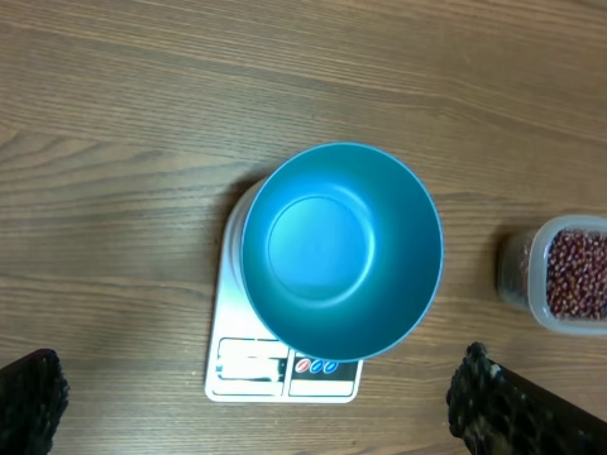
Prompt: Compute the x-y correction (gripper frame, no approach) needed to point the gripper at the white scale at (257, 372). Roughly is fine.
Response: 1 cm left, 22 cm down.

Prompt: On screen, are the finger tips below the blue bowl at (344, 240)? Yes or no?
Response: Yes.

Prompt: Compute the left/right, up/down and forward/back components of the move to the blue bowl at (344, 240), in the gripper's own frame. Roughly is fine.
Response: 7 cm right, 11 cm down, 27 cm forward.

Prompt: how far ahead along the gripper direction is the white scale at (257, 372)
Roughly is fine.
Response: 21 cm.

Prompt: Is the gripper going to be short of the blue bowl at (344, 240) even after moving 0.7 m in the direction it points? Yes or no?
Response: No.

